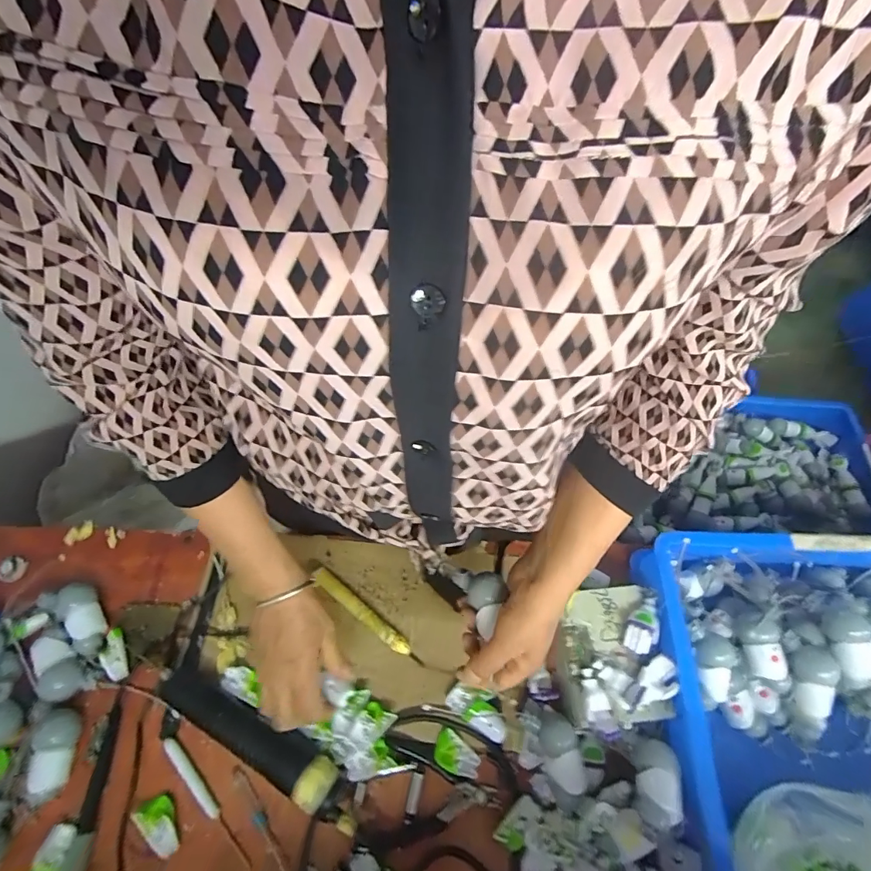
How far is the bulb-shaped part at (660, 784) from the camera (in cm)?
38.1
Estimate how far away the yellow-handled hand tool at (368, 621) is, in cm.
47.3
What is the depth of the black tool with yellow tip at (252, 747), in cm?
40.9
